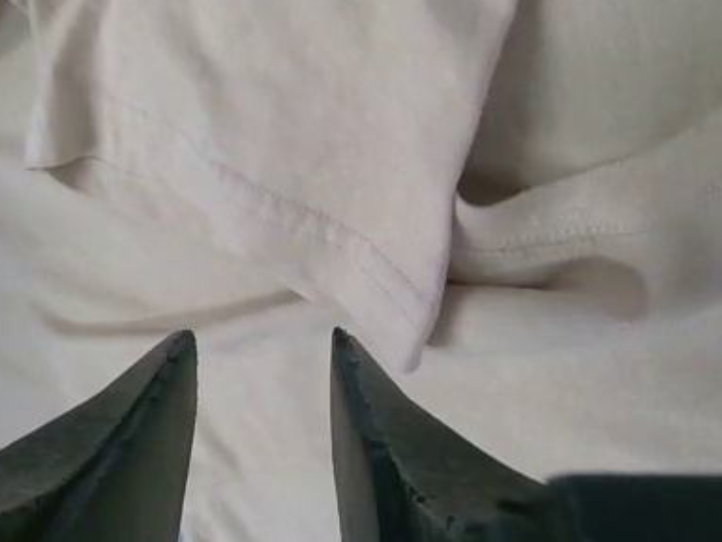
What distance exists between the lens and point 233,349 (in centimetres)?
27.1

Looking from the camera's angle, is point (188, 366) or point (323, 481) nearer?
point (188, 366)

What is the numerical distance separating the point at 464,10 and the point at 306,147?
0.062 meters

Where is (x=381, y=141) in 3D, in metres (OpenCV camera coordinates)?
(0.005, -0.036, 0.208)

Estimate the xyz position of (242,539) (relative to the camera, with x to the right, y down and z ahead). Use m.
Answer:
(-0.051, 0.115, 0.315)

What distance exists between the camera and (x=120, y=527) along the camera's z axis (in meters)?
0.088

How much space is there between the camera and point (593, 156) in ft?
0.597

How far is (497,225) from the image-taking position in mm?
200

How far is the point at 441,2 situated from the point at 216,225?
0.335ft

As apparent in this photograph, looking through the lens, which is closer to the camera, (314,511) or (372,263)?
(372,263)

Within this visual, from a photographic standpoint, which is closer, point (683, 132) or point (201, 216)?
point (683, 132)

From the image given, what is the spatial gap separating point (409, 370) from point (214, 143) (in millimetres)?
94

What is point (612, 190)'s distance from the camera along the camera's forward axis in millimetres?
181

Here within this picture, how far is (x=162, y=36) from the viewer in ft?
0.758

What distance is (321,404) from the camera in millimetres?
260

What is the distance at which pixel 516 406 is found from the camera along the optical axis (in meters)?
0.219

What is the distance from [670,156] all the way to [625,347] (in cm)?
5.2

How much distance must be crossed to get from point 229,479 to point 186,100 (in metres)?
0.157

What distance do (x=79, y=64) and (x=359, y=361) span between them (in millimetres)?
178

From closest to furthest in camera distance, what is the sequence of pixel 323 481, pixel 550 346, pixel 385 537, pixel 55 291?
pixel 385 537, pixel 550 346, pixel 323 481, pixel 55 291

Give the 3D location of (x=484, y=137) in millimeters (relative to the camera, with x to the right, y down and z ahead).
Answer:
(31, -34, 194)

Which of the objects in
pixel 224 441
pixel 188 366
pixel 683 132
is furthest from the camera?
pixel 224 441

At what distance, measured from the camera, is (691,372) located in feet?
0.619
